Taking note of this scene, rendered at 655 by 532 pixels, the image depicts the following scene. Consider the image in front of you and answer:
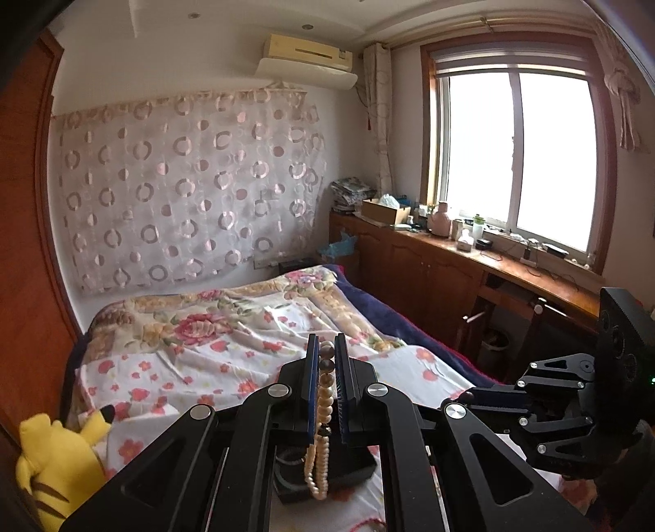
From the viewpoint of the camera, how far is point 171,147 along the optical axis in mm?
1385

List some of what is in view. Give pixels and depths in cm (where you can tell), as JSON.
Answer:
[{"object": "cluttered wooden sideboard", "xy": [471, 254], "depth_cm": 129.1}, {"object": "white pearl necklace", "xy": [326, 403]}]

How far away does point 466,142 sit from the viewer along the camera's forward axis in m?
1.51

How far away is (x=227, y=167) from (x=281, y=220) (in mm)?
641

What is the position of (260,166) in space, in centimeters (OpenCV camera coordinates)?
(-52.2, -88.6, 181.0)

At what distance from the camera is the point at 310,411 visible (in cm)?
7.4

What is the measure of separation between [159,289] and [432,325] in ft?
6.79

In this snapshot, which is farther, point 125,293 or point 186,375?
point 125,293

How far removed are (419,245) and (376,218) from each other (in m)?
0.46

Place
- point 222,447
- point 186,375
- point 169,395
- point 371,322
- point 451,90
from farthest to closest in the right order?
point 451,90 > point 371,322 > point 186,375 > point 169,395 > point 222,447

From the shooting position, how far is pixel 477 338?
109.6cm

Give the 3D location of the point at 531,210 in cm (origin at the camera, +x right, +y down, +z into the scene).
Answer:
(135.5, -45.3, 121.2)

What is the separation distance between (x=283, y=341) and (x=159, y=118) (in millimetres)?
1769

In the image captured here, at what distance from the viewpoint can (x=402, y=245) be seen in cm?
164.8

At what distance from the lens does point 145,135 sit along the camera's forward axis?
4.038ft

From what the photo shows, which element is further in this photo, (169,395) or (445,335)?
(445,335)

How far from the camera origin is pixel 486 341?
135.0 cm

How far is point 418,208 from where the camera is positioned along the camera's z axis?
5.989ft
